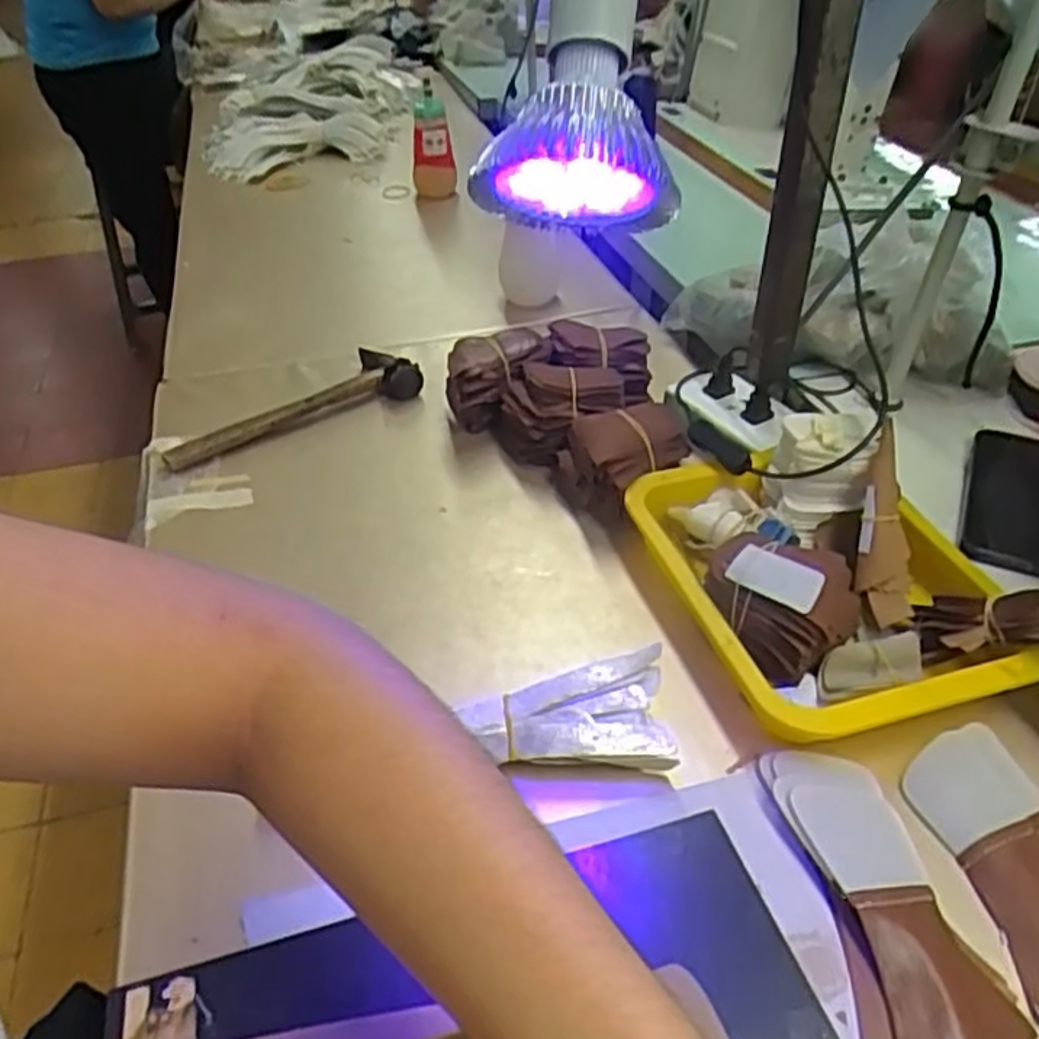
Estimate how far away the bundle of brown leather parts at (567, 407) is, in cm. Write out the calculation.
Opposite edges: (453, 415), (680, 415)
Real size across the line of sight ≈ 20.1 cm
Size in pixels = 680 - 453 = 227 px
Focal length ≈ 860 px
Distance = focal length × real size / size in pixels = 860 × 20.1 / 227 = 76.1 cm
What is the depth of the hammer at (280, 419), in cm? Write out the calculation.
Opposite edges: (163, 453), (422, 372)
Real size across the line of sight ≈ 26.1 cm
Size in pixels = √((422 - 163)² + (453 - 372)²) = 271 px
Distance = focal length × real size / size in pixels = 860 × 26.1 / 271 = 82.8 cm
